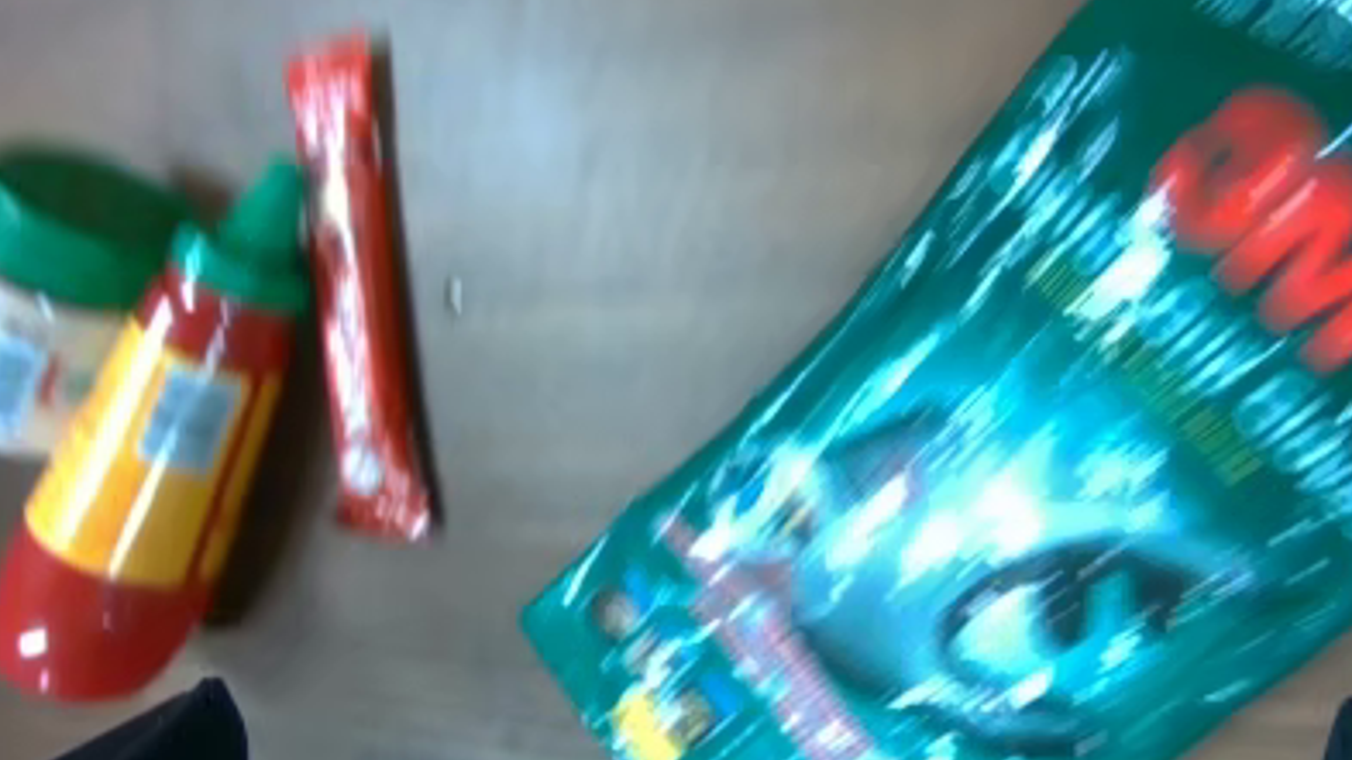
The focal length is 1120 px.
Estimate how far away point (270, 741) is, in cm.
37.7
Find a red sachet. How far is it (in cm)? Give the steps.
Pixel: (383, 510)
Edge pixels: (329, 41), (387, 533)
Span in the image = √((387 − 329)² + (533 − 41)²) = 495 px
Real span ≈ 15.3 cm
Depth = focal length × real span / span in the image = 1120 × 15.3 / 495 = 34.6 cm
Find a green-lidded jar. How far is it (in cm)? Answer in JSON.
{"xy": [60, 235], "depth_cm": 32.5}
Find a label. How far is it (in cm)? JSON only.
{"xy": [1, 362], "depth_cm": 33.4}
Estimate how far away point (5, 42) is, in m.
0.425
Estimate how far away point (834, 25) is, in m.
0.285
